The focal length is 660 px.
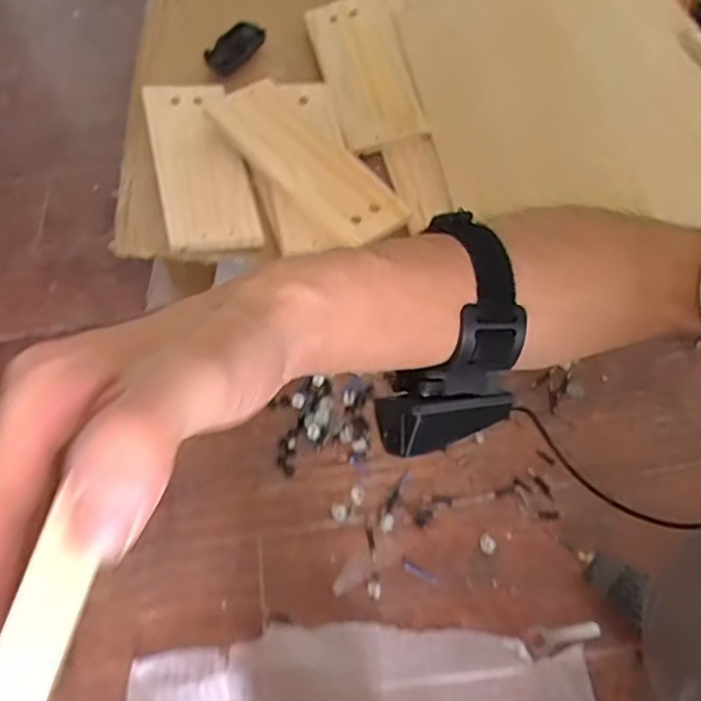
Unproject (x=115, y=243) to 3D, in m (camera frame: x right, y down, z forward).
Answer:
(-0.274, -0.125, 0.772)

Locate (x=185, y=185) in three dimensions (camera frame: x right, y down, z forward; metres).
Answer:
(-0.201, -0.201, 0.809)

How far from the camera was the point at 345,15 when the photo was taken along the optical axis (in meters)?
0.964

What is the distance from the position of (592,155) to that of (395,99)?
0.275 m

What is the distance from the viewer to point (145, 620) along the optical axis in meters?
0.653

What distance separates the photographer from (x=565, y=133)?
0.870 m

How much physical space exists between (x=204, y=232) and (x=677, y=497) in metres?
0.600

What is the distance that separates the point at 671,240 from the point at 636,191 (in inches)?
24.18

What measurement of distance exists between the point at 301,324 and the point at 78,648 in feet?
1.820

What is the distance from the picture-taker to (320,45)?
0.960 metres

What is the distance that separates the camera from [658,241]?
323mm

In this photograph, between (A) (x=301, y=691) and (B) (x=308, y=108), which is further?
(B) (x=308, y=108)

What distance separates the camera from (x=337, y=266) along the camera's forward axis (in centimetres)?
25.8

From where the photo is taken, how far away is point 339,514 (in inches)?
27.58

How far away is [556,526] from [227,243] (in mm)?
483

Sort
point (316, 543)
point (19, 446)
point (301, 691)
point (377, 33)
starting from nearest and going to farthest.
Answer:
point (19, 446) < point (301, 691) < point (316, 543) < point (377, 33)

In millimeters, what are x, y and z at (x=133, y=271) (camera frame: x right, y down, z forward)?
(-294, -106, 895)

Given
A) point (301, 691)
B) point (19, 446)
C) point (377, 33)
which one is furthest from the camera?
point (377, 33)

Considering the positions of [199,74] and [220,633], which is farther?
[199,74]

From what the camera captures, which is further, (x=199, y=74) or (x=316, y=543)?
(x=199, y=74)

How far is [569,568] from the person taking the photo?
645 mm

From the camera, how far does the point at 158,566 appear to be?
0.686 m

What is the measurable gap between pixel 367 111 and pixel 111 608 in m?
0.689
